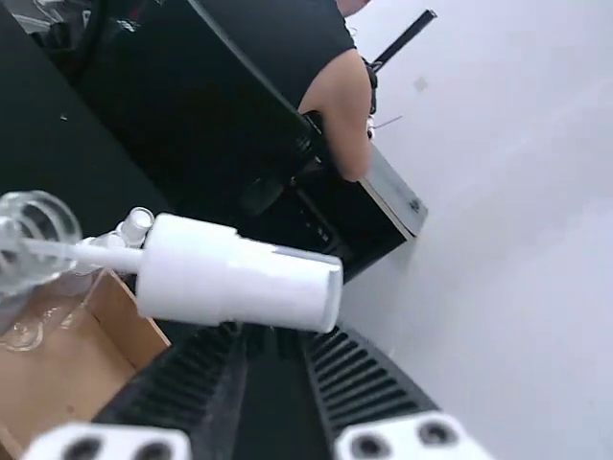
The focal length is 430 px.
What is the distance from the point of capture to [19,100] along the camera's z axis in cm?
51.2

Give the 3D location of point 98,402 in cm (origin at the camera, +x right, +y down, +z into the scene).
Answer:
(-17.5, 14.5, 36.6)

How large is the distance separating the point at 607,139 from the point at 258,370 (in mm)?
1198

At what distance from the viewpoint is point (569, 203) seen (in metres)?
1.123

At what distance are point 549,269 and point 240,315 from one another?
1033 millimetres

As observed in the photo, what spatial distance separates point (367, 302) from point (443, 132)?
27.22 inches

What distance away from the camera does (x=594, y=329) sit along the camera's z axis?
2.480 ft

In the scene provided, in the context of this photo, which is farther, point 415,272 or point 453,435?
point 415,272

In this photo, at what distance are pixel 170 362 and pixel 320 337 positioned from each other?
0.040 m

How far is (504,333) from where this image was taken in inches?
36.52

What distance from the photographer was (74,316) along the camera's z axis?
0.395 meters

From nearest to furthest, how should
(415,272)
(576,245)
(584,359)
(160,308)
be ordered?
(160,308) < (584,359) < (576,245) < (415,272)

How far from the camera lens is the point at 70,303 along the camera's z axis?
0.399 meters

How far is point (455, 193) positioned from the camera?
1612 millimetres

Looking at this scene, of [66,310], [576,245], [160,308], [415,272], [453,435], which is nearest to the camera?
[453,435]

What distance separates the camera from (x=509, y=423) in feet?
2.414

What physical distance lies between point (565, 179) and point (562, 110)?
378 millimetres

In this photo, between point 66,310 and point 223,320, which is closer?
point 223,320

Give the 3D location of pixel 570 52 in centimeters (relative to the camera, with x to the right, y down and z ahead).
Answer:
(85.9, -58.0, 142.5)

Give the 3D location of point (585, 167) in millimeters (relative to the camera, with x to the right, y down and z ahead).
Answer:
(757, -171, 1194)

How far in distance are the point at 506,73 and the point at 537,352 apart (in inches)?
41.85

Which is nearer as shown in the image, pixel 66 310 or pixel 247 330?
pixel 247 330

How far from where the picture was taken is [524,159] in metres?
1.476
